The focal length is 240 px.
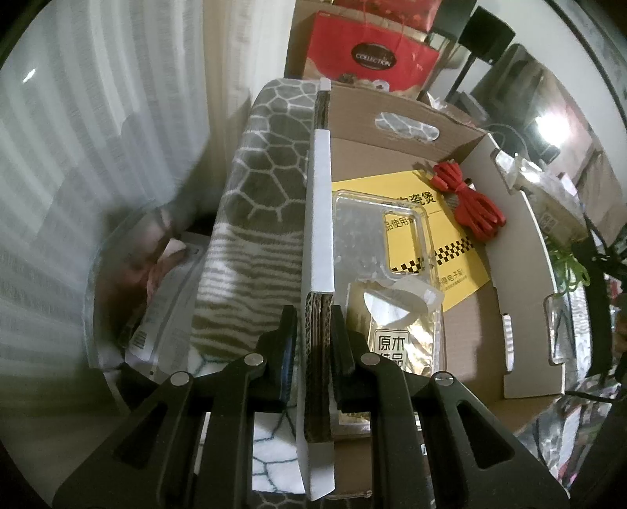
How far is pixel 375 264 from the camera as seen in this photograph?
0.529ft

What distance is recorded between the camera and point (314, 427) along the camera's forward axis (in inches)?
3.00

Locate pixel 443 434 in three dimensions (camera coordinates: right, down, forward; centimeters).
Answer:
(3.6, 4.8, 4.7)

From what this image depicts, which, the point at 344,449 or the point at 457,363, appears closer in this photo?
the point at 344,449

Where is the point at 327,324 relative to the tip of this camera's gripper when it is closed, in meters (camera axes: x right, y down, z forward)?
(0.005, -0.009, -0.037)

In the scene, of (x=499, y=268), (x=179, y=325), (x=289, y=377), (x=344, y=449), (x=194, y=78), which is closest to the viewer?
(x=289, y=377)

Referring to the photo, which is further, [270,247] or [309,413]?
[270,247]

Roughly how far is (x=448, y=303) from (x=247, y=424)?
16.0 cm

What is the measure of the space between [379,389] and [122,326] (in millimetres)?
433

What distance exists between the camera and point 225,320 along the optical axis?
142 mm

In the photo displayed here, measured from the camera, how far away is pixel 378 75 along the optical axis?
1.570ft

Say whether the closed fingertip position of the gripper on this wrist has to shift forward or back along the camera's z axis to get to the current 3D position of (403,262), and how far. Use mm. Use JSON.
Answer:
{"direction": "forward", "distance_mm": 35}

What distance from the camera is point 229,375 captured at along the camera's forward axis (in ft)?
0.228

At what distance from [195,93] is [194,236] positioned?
274mm

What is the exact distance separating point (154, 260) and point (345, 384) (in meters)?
0.441

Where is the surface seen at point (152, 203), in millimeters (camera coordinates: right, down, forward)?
(-270, -93, 334)

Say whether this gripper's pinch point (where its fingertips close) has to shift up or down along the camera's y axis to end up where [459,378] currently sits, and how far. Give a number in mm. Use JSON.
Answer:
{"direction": "down", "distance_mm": 52}

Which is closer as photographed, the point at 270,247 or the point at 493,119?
the point at 270,247

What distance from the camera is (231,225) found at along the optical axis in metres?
0.166

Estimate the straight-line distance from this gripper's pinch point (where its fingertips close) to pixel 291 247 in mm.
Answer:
58

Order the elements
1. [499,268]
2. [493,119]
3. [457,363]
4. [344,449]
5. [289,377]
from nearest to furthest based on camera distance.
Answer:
[289,377] → [344,449] → [457,363] → [499,268] → [493,119]

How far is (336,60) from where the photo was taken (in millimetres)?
445

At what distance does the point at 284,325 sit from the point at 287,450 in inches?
3.73

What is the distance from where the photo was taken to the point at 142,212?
31.7 centimetres

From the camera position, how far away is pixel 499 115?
63.7cm

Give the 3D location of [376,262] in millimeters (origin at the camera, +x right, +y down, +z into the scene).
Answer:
(42, 2, 162)

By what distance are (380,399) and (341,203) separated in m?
0.140
